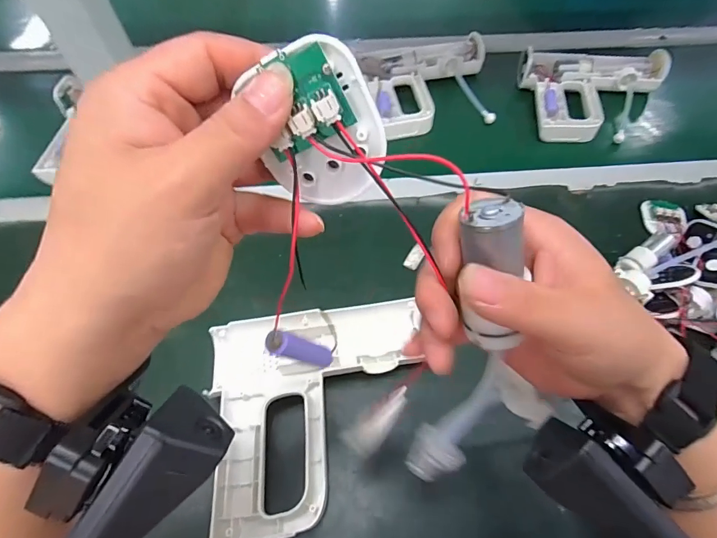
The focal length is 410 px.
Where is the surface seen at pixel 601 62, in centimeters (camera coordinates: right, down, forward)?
(37.9, -32.1, 63.7)

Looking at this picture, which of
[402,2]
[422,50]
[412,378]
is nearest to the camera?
[412,378]

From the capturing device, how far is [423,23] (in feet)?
3.21

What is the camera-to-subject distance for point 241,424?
35.0 centimetres

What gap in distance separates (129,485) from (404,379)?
261mm

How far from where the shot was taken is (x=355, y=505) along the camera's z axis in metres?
0.33

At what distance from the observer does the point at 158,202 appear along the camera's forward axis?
12.3 centimetres

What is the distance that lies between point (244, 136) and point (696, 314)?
0.47 meters

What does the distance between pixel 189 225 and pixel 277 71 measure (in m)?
0.06

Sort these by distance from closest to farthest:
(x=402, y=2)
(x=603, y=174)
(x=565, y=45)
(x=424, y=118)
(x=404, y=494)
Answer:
(x=404, y=494) < (x=603, y=174) < (x=424, y=118) < (x=565, y=45) < (x=402, y=2)

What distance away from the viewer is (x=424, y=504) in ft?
1.07

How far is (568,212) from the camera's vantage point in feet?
1.64

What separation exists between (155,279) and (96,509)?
83mm

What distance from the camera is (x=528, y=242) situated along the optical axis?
16.8cm

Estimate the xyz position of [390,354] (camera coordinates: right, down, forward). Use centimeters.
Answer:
(3.1, 8.1, 38.1)

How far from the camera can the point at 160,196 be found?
123 mm

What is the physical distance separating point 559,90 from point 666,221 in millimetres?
255

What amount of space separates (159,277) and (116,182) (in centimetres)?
3.0

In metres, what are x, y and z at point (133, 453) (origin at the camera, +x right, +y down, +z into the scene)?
(-0.074, 0.061, 0.136)

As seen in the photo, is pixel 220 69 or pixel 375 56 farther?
pixel 375 56

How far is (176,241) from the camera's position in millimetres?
127

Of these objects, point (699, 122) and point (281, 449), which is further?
point (699, 122)

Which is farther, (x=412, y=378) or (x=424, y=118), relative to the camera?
(x=424, y=118)
